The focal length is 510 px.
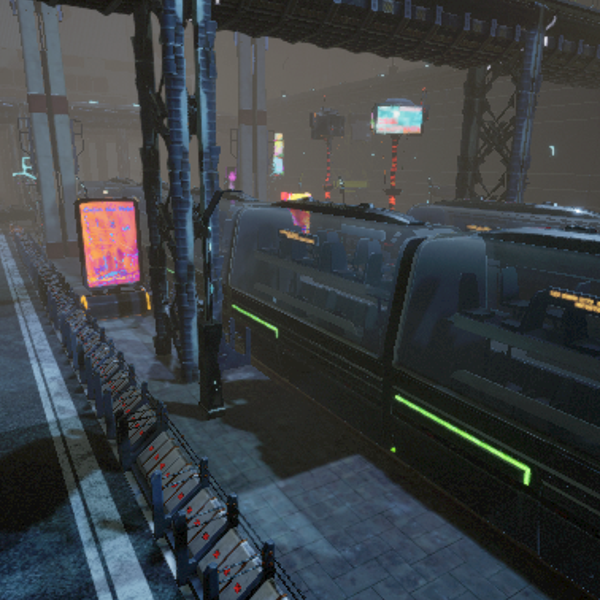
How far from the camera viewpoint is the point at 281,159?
197 feet

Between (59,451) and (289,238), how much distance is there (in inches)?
304

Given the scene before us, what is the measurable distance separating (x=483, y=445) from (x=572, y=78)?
21.3m

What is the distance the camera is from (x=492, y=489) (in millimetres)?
8877

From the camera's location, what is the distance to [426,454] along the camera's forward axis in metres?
10.3

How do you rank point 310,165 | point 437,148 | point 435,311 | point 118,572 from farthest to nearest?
point 310,165
point 437,148
point 435,311
point 118,572

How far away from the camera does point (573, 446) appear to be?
8.34 metres

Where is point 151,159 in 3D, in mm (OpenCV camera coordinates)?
(-4419, -4155, 15214)

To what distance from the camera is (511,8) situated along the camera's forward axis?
1803 cm

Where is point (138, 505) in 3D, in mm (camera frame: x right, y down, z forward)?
(-3062, 3913, 9540)

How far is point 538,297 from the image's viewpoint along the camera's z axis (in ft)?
27.4

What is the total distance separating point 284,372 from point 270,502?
5957 mm

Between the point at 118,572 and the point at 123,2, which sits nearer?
the point at 118,572

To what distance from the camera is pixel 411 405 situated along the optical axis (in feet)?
33.8

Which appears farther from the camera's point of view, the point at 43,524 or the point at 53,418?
the point at 53,418

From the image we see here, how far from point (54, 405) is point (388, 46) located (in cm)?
1534

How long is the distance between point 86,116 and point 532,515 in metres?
61.1

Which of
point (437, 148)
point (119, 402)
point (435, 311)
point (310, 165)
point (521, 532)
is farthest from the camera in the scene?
point (310, 165)

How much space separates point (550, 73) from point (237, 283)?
16.1 meters

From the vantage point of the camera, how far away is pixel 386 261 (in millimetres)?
29132

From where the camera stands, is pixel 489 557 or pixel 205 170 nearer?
pixel 489 557

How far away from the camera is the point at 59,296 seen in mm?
22429

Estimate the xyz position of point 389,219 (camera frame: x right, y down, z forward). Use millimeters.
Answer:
(2071, -1839, 11811)
